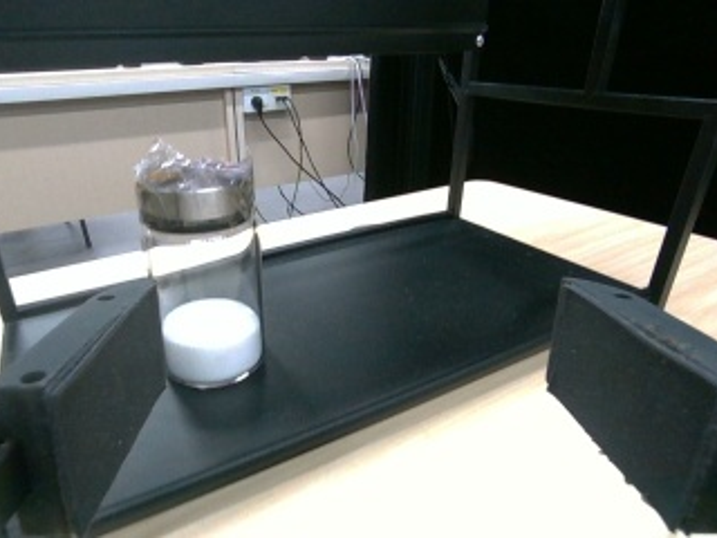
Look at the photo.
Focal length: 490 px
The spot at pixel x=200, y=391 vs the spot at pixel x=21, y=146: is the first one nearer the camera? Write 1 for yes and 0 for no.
1
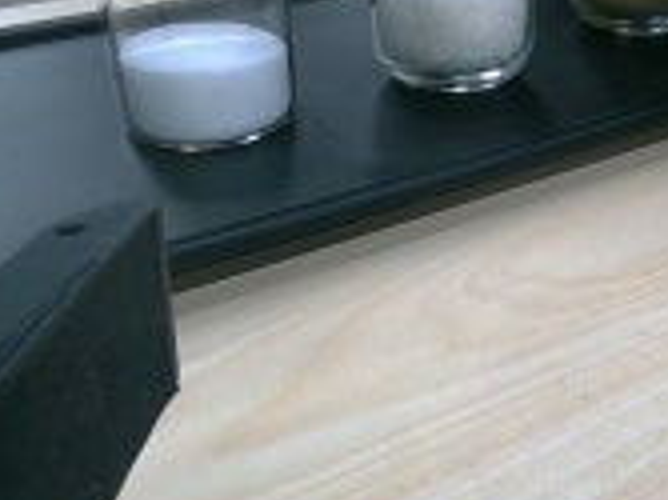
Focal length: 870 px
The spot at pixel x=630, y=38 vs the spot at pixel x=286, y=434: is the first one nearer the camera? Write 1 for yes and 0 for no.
0
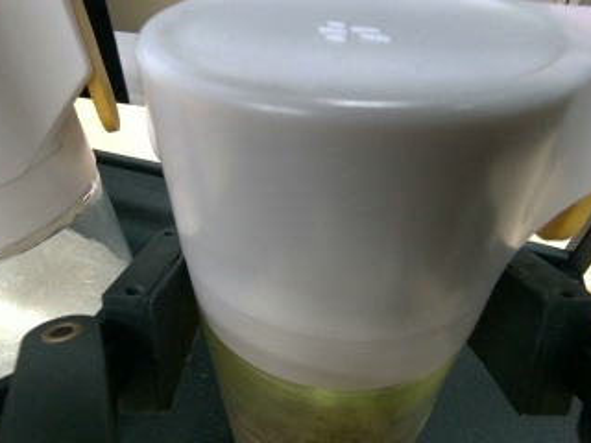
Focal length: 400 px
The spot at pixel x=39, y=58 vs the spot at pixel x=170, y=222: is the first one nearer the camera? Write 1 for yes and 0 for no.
1
